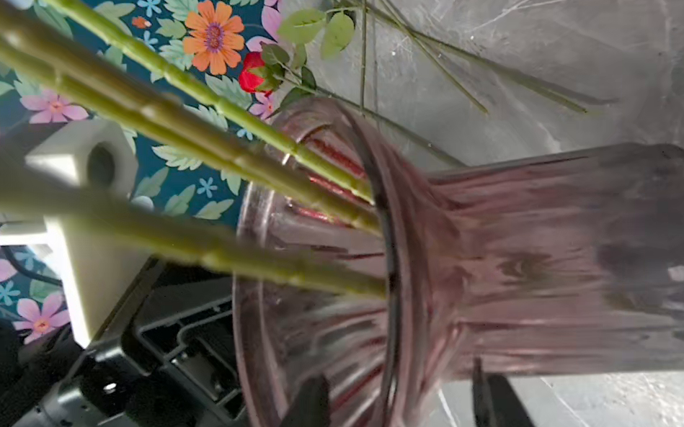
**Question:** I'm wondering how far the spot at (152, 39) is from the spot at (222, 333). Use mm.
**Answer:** 606 millimeters.

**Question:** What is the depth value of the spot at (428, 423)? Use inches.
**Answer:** 16.5 inches.

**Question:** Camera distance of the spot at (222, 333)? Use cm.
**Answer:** 22.2 centimeters.

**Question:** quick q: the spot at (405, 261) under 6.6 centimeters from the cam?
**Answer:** Nope.

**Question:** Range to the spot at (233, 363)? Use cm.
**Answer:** 22.7 centimeters.

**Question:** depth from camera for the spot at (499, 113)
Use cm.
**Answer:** 34.2 centimeters.

